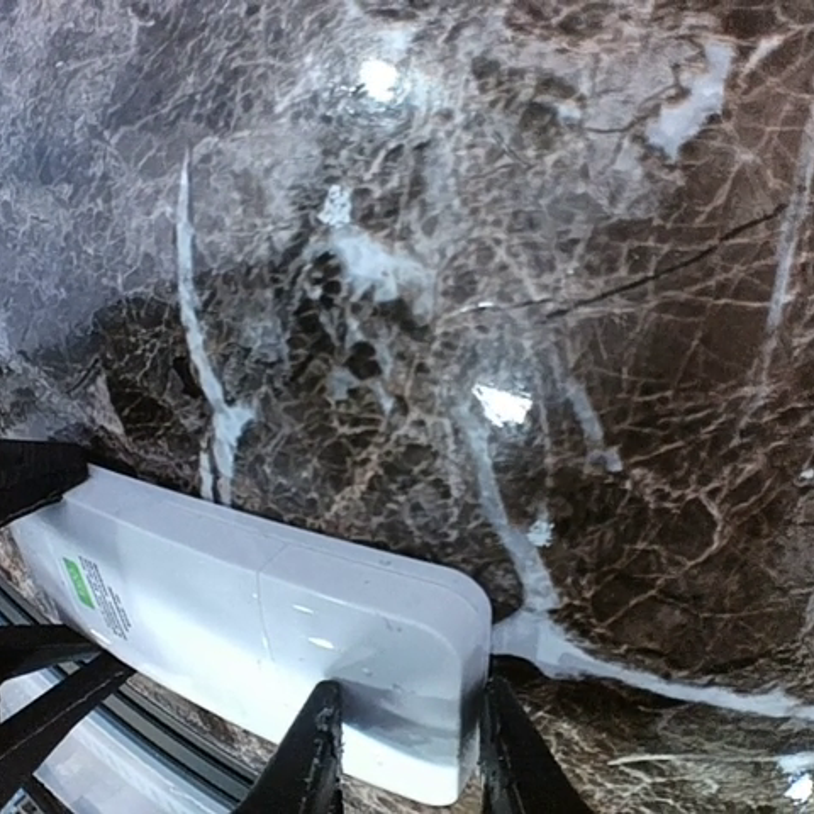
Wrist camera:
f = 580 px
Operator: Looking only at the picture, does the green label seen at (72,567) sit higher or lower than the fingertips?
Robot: In the picture, the green label seen at (72,567) appears higher than the fingertips.
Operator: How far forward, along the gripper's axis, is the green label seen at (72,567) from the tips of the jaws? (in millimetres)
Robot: Something like 33 millimetres.
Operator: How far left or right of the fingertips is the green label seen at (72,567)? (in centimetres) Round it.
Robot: My estimate is 8 centimetres to the left.
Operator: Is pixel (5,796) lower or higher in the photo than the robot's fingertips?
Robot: Pixel (5,796) is lower in the photo.
